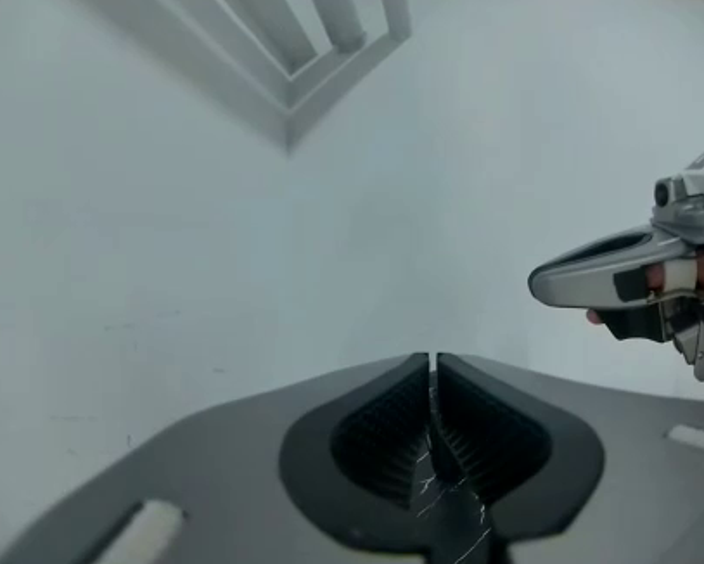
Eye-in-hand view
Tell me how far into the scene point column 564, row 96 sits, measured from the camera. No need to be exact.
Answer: Roughly 55cm
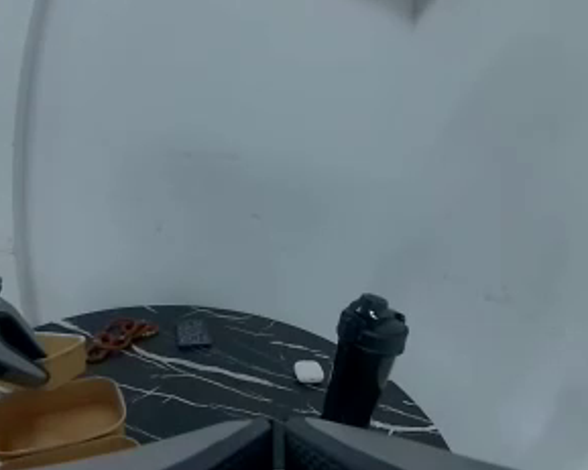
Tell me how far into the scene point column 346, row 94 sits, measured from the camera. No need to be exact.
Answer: Roughly 78cm
